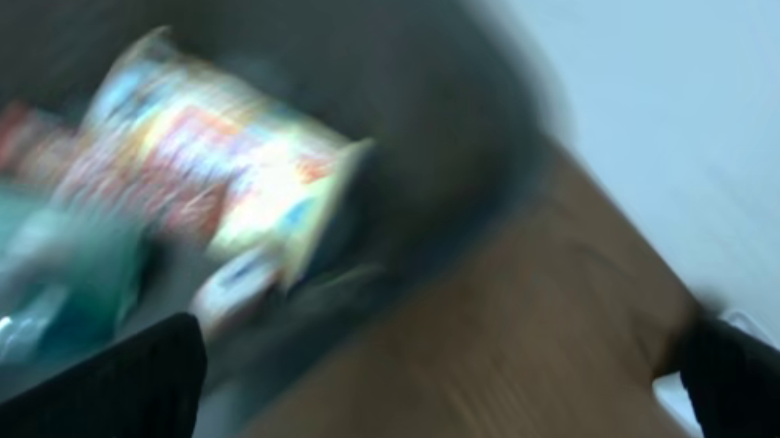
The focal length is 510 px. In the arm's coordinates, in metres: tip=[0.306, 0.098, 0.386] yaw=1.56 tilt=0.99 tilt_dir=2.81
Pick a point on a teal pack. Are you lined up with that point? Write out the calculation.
Teal pack: at (31, 273)
Going straight down, the gripper lands at: (231, 395)
Gap right in the image ~ -0.146 m
Gap up in the image ~ 0.070 m
Image right, in the arm's axes = (cos(yaw), sin(yaw)) = (cos(1.56), sin(1.56)) = (0.011, 1.000)
Image up, in the arm's axes = (-sin(yaw), cos(yaw)) = (-1.000, 0.011)
Move = gap right * image right + gap up * image up = -0.146 * (0.011, 1.000) + 0.070 * (-1.000, 0.011) = (-0.072, -0.145) m
New position = tip + move = (0.306, 0.098) + (-0.072, -0.145) = (0.234, -0.047) m
Length of the move = sqrt((-0.072)**2 + (-0.145)**2) = 0.162 m
Lined up (within 0.02 m)? 0.162 >= 0.02, so no
